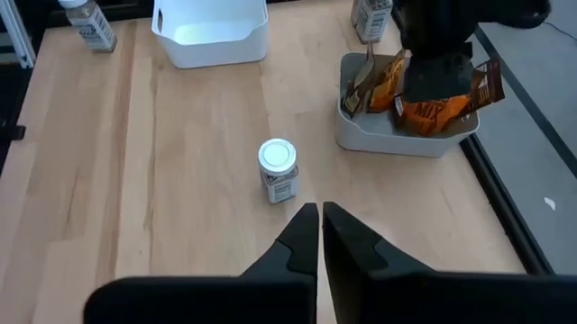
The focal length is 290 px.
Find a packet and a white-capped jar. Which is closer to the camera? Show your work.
Packet: pixel (389, 76), depth ≈ 40.9 cm
White-capped jar: pixel (277, 151), depth ≈ 34.2 cm
Compare the depths: 34.2 < 40.9
Closer: white-capped jar
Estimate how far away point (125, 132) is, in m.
0.479
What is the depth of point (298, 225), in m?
0.083
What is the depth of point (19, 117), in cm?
49.3
